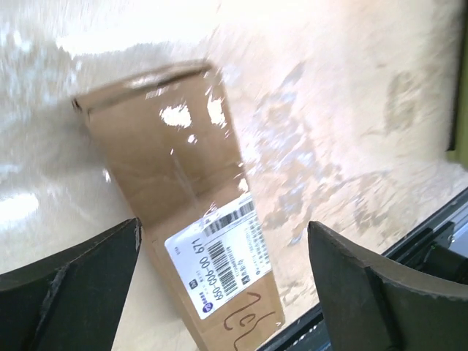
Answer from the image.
The off-center distance of the box near <159, 123> from the gripper centerline is 1.2 in left.
The along-axis distance from the fingertips to the box near <159, 123> works out to 1.3 in.
In camera coordinates, the white label near <218, 255> has a depth of 7.5 in.
Centering the tool tip on the white label near <218, 255> calls for a sideways translation of 0.2 in left.
